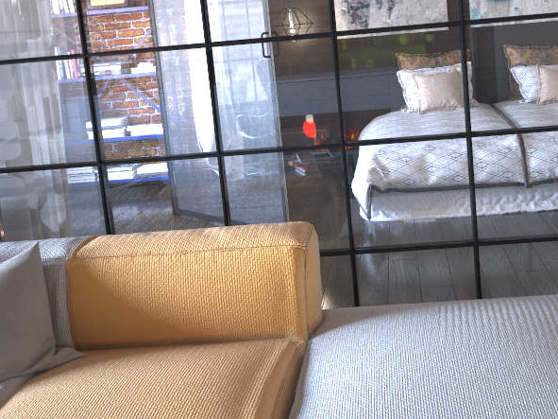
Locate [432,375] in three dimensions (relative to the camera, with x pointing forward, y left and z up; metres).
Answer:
(1.95, -0.36, -0.39)

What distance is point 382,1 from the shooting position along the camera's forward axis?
2710 millimetres

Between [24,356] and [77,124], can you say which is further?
[77,124]

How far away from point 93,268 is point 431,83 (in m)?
1.22

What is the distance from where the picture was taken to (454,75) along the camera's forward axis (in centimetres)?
273

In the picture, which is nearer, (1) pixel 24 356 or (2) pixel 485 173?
(1) pixel 24 356

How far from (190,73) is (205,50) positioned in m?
0.09

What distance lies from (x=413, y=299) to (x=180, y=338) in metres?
0.89

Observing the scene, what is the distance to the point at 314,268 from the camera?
8.04 feet

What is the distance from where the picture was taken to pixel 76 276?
2463mm

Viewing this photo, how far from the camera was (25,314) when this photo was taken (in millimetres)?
2325

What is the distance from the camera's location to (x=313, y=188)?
288 centimetres

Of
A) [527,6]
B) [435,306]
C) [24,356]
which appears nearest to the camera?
[24,356]

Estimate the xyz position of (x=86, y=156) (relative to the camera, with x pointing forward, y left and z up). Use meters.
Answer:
(2.97, 0.67, 0.19)

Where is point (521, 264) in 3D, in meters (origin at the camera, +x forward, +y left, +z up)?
(2.84, -0.83, -0.19)

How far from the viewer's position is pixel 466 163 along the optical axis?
9.16ft

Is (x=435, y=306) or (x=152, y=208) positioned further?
(x=152, y=208)

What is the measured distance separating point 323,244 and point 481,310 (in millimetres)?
731

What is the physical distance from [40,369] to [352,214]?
3.73 ft

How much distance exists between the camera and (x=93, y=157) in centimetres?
296

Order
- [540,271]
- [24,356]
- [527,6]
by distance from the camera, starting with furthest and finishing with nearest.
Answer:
[540,271], [527,6], [24,356]

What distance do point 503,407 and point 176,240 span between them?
3.62 ft

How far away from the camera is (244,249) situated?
7.89 feet
